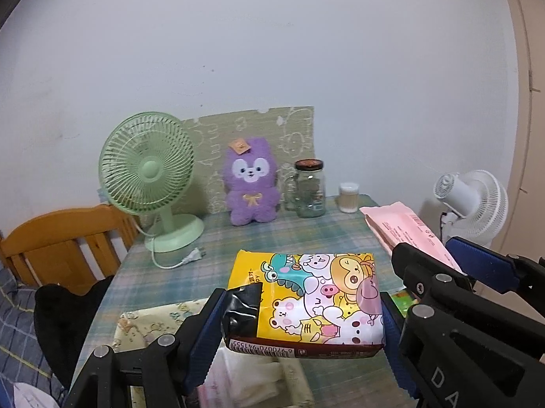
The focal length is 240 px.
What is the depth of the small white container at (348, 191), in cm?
65.6
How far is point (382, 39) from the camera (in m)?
0.53
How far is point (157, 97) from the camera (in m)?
0.49
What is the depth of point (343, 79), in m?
0.58
